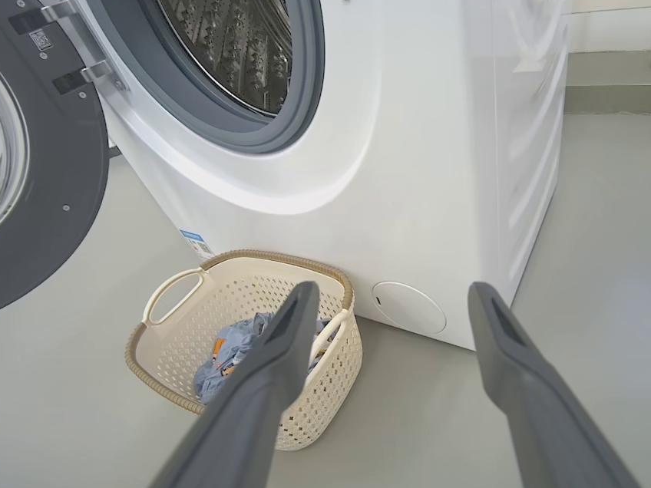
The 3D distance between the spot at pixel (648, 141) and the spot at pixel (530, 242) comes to 439 mm.
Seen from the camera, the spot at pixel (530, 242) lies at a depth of 517 mm.
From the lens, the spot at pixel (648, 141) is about 674 mm away.
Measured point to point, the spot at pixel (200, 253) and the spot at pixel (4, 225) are 296 mm apart.
